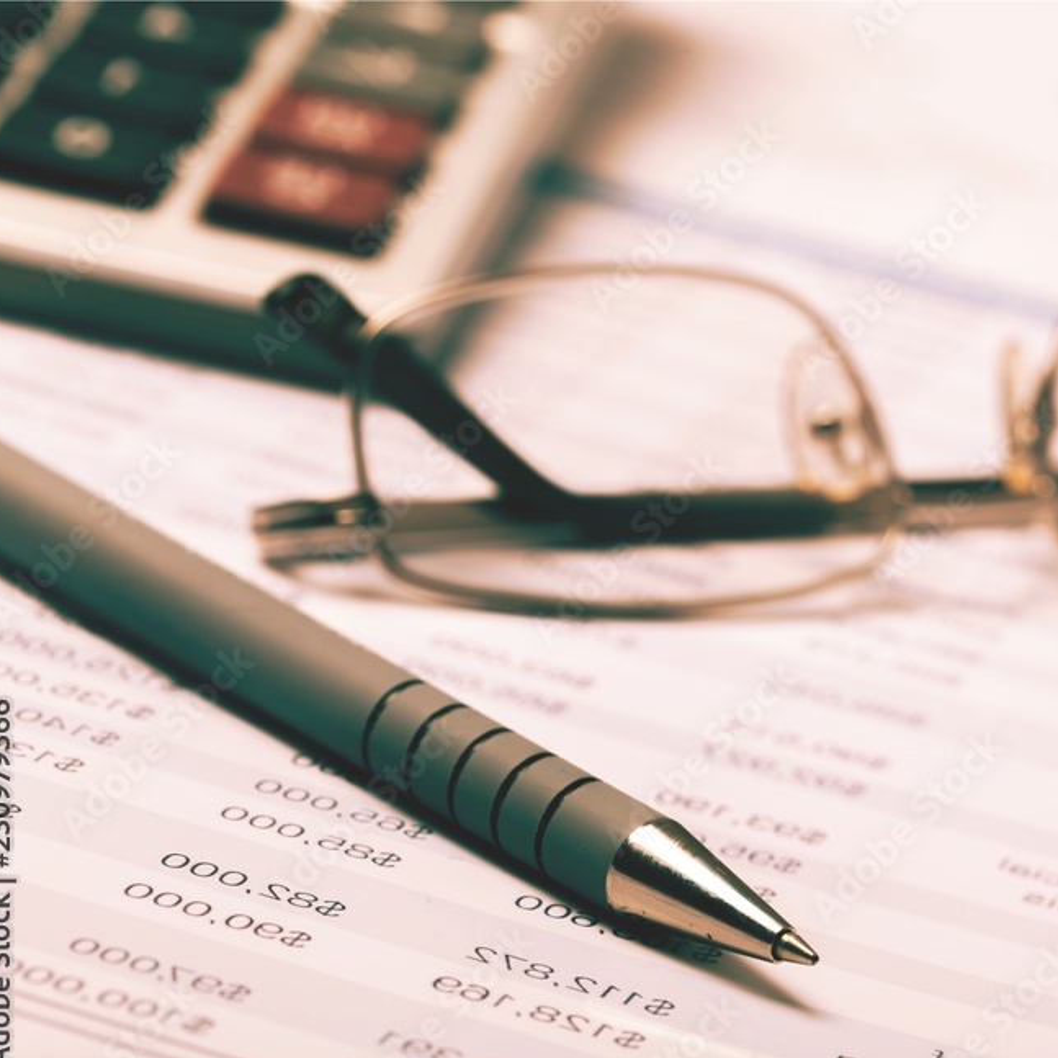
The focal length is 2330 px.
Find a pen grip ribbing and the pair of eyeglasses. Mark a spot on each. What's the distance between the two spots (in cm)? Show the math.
Pen grip ribbing: at (499, 785), depth ≈ 18.8 cm
Pair of eyeglasses: at (802, 450), depth ≈ 24.3 cm
Offset in the image plane ≈ 3.9 cm
Depth offset = 24.3 − 18.8 = 5.5 cm
Distance = √(offset in the image plane² + depth offset²) = √(3.9² + 5.5²) = 6.7 cm
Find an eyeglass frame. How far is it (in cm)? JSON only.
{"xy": [890, 499], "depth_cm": 23.8}
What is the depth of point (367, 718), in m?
0.19
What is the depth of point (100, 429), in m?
0.23
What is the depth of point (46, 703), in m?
0.20
